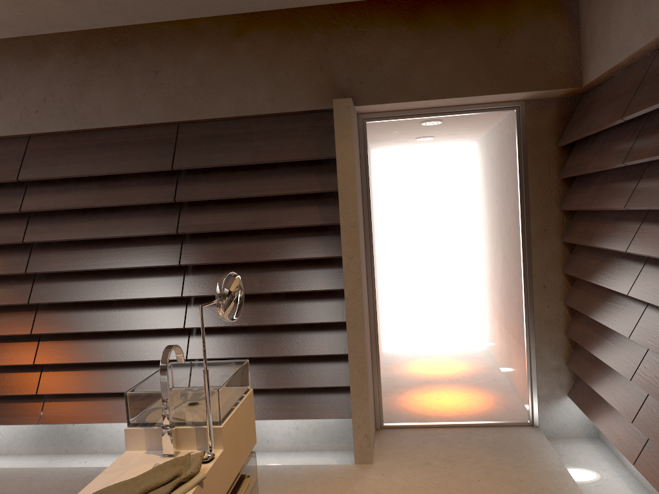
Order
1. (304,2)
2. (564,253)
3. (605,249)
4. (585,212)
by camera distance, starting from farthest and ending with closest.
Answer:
1. (564,253)
2. (585,212)
3. (304,2)
4. (605,249)

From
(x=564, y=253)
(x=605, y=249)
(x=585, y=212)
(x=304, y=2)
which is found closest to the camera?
(x=605, y=249)

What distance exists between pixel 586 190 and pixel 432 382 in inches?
58.1

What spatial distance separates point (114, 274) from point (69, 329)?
43cm

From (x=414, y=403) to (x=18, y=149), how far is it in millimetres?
2964

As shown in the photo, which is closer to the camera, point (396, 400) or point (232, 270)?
point (232, 270)

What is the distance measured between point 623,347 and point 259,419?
2.01 m

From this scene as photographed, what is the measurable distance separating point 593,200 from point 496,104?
892 mm

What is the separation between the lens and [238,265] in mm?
3434

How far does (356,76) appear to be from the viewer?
10.8 ft

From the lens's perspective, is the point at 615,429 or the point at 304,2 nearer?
the point at 615,429

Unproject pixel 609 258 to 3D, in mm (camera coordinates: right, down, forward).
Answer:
(1400, 60, 2857)

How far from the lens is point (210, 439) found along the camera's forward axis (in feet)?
6.26

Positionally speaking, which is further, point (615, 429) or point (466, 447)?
point (466, 447)

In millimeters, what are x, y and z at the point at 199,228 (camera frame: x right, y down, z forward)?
(-765, -112, 3365)

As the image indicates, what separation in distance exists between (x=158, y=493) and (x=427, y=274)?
233 centimetres

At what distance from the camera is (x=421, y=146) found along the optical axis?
353cm

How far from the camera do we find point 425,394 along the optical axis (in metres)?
3.62

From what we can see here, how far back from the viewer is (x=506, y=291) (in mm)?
3526

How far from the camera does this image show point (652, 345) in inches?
89.5

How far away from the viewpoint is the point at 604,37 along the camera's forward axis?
2.78 meters

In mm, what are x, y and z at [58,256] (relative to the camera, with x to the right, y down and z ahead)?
(-1672, 58, 3518)

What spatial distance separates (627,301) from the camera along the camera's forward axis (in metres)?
2.67
